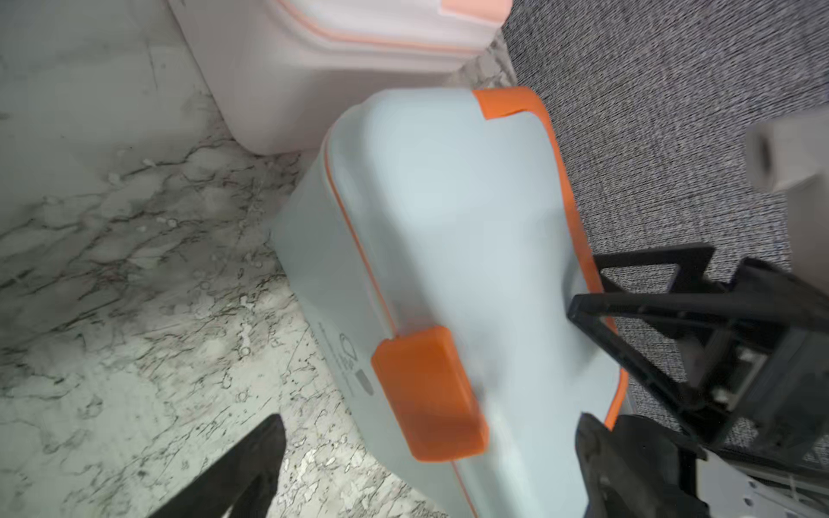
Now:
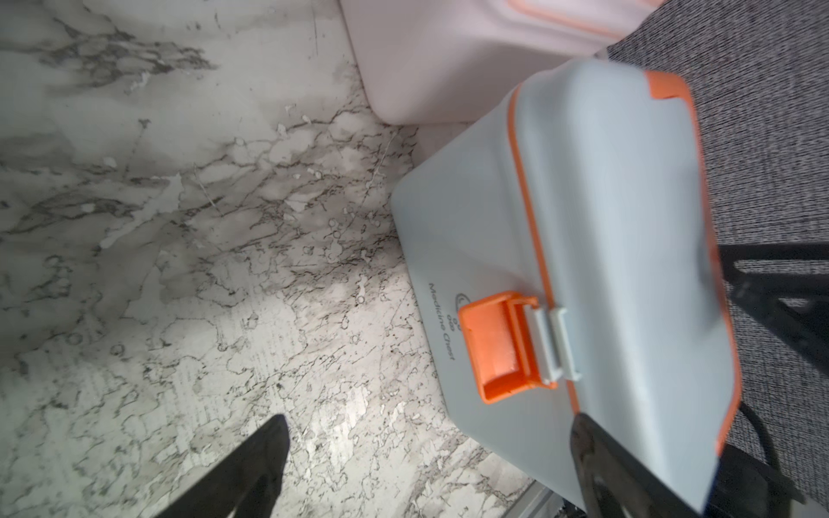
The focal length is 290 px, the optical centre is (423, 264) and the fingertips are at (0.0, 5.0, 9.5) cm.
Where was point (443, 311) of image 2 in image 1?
[335, 349]
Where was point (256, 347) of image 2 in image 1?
[103, 437]
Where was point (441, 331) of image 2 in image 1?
[340, 368]
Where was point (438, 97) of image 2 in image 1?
[302, 124]
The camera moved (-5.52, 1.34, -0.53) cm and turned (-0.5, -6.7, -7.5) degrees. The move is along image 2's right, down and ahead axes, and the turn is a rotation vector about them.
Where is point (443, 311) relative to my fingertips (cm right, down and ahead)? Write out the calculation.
In image 1: (335, 349)
Lens distortion: small
With the camera's turn undone = (335, 349) rotated by (0.5, 6.7, 7.5) degrees = (361, 334)
Disparity in x = 361 - 443 = -82 px
Pixels from centre = 361 - 423 = -62 px
Depth = (focal length * move right - pixels from centre * move ahead) / disparity = (290 * (-5.52) - (-62) * (-0.53)) / (-82) = (-1600.8 - 32.86) / (-82) = -1633.66 / (-82) = 19.9 cm
Right of the camera ≈ 1.4 cm
Down from the camera ≈ 3.0 cm
From the fingertips = (right, down, depth) - fingertips = (1.4, 3.0, 19.9) - (0.0, 5.0, 9.5) = (1.4, -2.0, 10.4) cm
Would closing now pinch that exact spot? no
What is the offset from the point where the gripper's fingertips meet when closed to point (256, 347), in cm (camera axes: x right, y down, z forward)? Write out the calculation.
In image 1: (103, 437)
Lens distortion: small
With the camera's turn undone = (103, 437) rotated by (0.5, 6.7, 7.5) degrees = (154, 378)
Disparity in x = 154 - 256 = -102 px
Pixels from centre = 154 - 423 = -269 px
Depth = (focal length * move right - pixels from centre * move ahead) / disparity = (290 * (-5.52) - (-269) * (-0.53)) / (-102) = (-1600.8 - 142.57) / (-102) = -1743.37 / (-102) = 17.1 cm
Right of the camera ≈ -9.9 cm
Down from the camera ≈ 4.6 cm
From the fingertips = (right, down, depth) - fingertips = (-9.9, 4.6, 17.1) - (0.0, 5.0, 9.5) = (-9.9, -0.4, 7.6) cm
Would closing now pinch that exact spot? no
